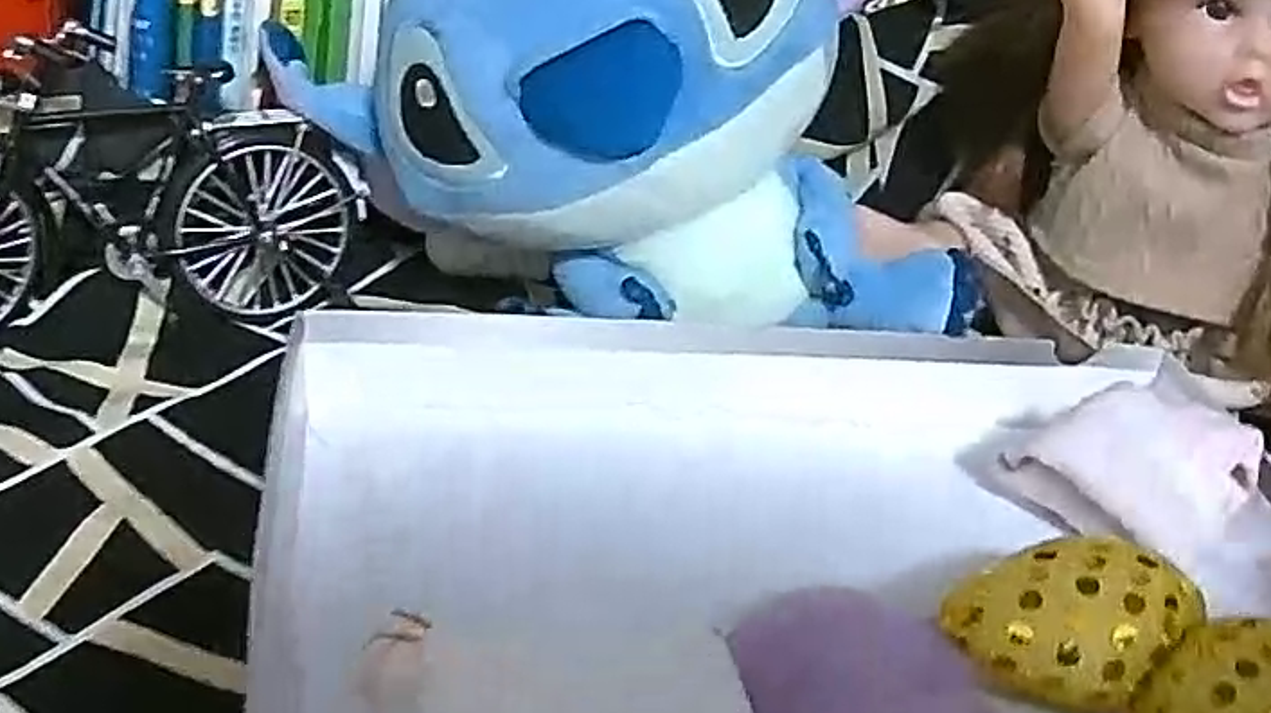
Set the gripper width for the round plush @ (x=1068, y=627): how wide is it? about 0.043 metres
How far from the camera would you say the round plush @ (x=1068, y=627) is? about 0.300 metres
